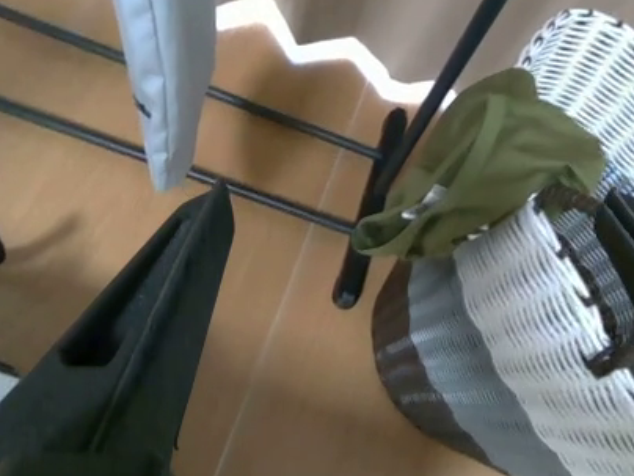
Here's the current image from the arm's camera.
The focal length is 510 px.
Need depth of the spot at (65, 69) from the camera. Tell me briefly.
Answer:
Around 30.7 inches.
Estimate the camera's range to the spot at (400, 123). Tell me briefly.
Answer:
Estimated at 34.5 inches.
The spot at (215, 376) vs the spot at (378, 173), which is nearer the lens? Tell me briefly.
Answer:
Going with the spot at (215, 376).
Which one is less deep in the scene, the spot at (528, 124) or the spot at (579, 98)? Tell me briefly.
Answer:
That would be the spot at (528, 124).
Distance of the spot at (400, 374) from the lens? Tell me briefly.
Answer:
I'd say 26.5 inches.
